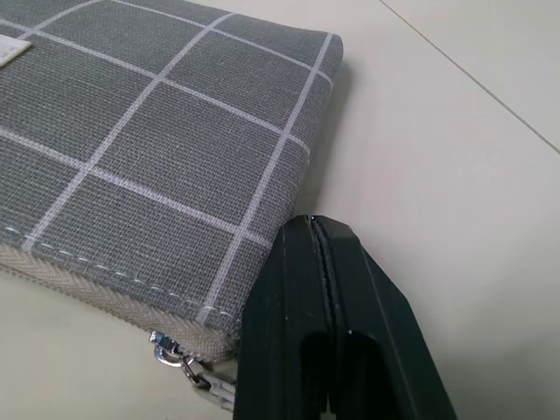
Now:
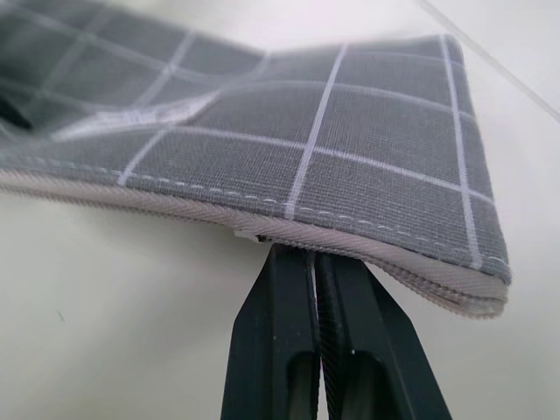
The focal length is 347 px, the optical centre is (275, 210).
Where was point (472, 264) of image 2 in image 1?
moved
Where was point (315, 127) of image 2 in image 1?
moved
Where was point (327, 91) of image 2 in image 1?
moved
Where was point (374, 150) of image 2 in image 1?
moved
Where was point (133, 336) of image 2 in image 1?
out of view
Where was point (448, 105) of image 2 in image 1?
moved
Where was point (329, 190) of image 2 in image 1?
moved
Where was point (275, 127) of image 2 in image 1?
moved
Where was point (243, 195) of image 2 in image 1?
moved
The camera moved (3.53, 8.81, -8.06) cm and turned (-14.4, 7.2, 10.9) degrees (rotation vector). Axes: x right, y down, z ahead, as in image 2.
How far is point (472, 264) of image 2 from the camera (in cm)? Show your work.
In image 1: it moved, so can't triangulate
Depth ≈ 6.7 cm
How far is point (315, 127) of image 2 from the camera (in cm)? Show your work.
In image 1: it moved, so can't triangulate
Depth ≈ 9.1 cm
